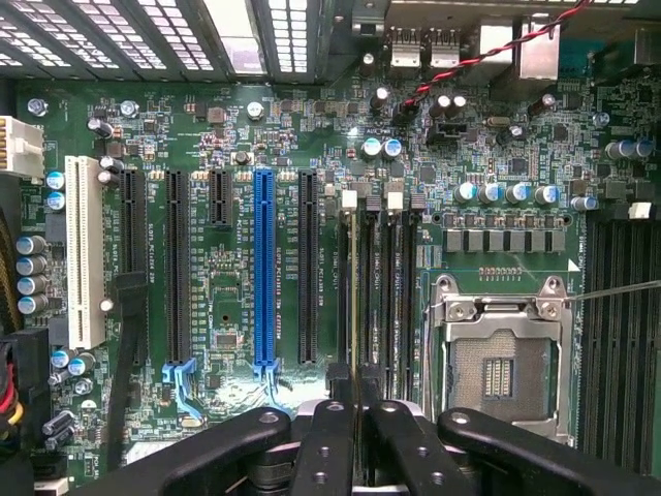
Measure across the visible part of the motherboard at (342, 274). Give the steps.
Real size ~ 26.4 cm
Endpoints: (47, 283), (585, 268)
Size in pixels = sqrt((585 - 47)**2 + (283 - 268)**2) = 538 px
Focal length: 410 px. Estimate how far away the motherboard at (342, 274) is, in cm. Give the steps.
Distance from the camera = focal length * real size / size in pixels = 410 * 26.4 / 538 = 20.1 cm
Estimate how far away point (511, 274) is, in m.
0.202
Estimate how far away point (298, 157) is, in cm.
19.5
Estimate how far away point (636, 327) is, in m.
0.205
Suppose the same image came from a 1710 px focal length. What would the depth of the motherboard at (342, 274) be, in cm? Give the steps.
Distance from the camera = focal length * real size / size in pixels = 1710 * 26.4 / 538 = 83.9 cm
